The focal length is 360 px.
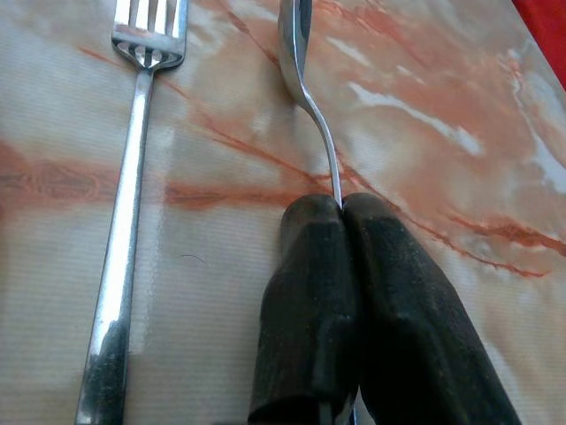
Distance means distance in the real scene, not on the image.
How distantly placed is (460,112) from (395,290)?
147 millimetres

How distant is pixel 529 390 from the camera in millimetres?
112

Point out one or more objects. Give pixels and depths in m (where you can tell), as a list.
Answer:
- spoon (300,54)
- fork (127,204): 0.087 m

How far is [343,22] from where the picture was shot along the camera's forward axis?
16.9cm

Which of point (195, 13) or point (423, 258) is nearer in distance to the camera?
point (423, 258)

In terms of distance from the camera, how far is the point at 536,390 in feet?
0.37

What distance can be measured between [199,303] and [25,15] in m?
0.09

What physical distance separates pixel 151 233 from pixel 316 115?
0.07 meters

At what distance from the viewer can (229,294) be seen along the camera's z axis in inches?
3.47

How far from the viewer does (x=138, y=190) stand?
90 mm

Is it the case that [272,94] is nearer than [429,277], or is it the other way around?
[429,277]

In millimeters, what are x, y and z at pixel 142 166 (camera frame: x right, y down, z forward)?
(-37, -11, 94)

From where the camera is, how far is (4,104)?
8.7 centimetres

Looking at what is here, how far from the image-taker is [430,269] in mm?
64

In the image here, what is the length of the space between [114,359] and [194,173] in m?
0.05

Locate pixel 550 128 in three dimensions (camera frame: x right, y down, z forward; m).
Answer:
(0.157, -0.048, 0.209)

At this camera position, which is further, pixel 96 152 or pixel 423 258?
pixel 96 152

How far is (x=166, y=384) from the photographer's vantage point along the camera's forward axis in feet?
0.24
